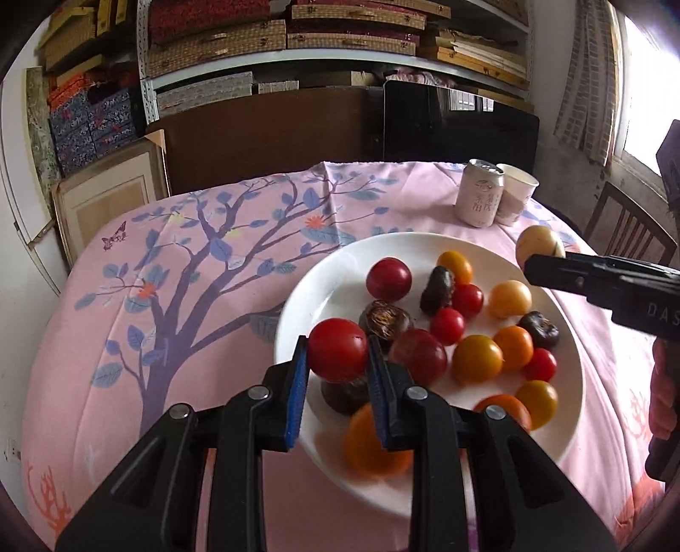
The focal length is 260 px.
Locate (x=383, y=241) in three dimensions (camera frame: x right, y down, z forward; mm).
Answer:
(46, -38, 254)

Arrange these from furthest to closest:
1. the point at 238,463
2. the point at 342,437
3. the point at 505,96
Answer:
the point at 505,96, the point at 342,437, the point at 238,463

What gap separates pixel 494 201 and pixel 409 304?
22.1 cm

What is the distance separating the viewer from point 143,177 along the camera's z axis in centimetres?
74.0

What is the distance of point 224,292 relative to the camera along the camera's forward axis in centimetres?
24.2

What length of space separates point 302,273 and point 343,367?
0.171m

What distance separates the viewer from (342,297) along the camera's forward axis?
0.729 ft

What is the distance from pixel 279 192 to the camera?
0.385 meters

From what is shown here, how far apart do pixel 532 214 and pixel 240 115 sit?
0.963 m

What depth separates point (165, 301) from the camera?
23.2 centimetres

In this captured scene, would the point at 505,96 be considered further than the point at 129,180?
Yes

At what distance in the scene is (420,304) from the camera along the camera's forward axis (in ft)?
0.680

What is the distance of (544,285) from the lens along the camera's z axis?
116 mm

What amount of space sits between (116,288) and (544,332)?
46.0cm

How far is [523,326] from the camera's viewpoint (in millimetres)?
180

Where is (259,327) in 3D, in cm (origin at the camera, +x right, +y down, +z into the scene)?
(-6.5, 4.1, 21.4)

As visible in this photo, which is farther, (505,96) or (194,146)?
(505,96)

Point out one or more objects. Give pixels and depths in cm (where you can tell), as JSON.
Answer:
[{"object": "chair", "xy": [629, 229]}, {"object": "white plate", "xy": [315, 280], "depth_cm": 21.2}, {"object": "red tomato", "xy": [337, 349], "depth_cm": 10.8}]
